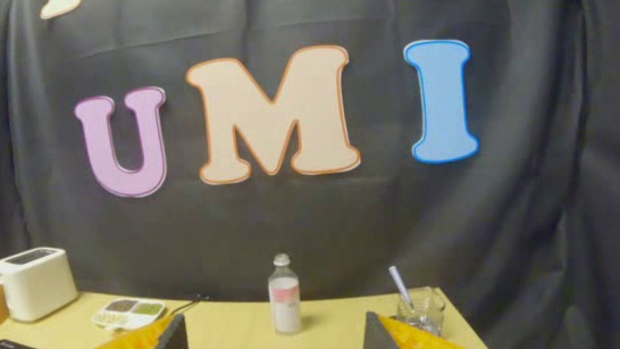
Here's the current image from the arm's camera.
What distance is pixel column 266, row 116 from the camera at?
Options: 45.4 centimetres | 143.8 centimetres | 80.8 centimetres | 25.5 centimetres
80.8 centimetres
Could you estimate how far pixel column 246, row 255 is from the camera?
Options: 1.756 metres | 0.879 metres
0.879 metres
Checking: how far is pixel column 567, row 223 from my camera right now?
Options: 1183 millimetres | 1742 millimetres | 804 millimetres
804 millimetres
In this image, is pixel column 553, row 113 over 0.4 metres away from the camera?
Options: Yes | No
Yes
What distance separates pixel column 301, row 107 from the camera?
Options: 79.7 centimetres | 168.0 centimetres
79.7 centimetres
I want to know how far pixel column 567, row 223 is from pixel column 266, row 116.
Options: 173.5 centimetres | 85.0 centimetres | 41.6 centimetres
85.0 centimetres
